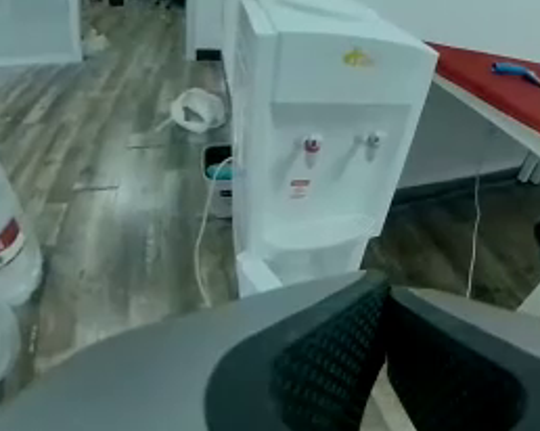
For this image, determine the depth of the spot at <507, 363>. 5.3 cm.
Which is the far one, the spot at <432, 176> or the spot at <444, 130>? The spot at <432, 176>.
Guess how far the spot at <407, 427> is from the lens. 73.0 cm.
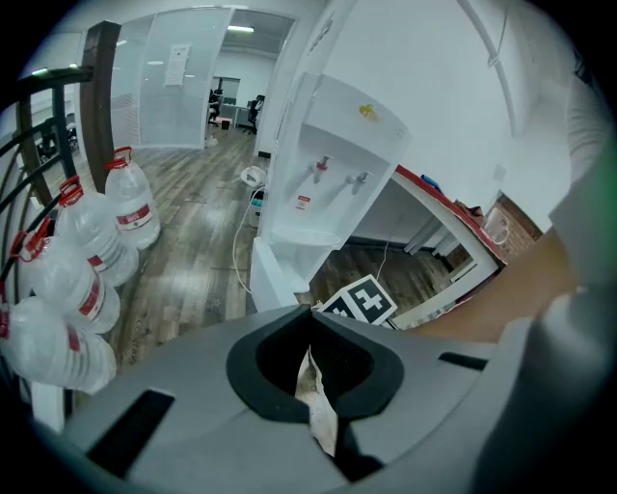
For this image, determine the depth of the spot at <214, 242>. 81.4 cm.
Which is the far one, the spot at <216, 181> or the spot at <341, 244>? The spot at <216, 181>.
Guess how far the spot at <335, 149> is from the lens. 27.7 cm.
